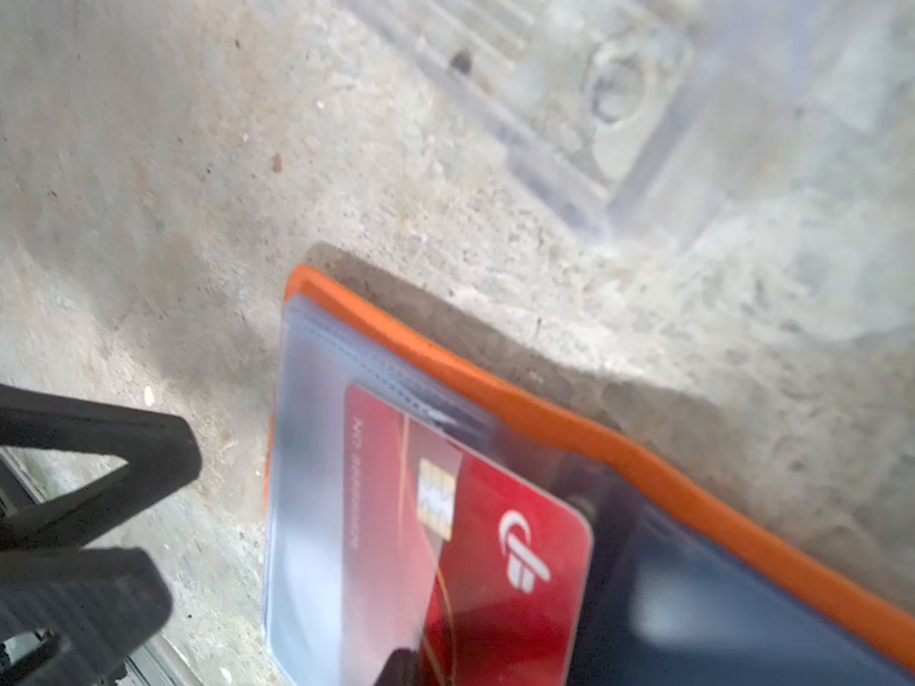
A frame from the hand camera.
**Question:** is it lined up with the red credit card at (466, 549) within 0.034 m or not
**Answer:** Yep.

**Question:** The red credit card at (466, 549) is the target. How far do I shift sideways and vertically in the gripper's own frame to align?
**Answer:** 0.001 m right, then 0.021 m up.

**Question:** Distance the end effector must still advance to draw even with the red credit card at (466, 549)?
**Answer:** 0.008 m.

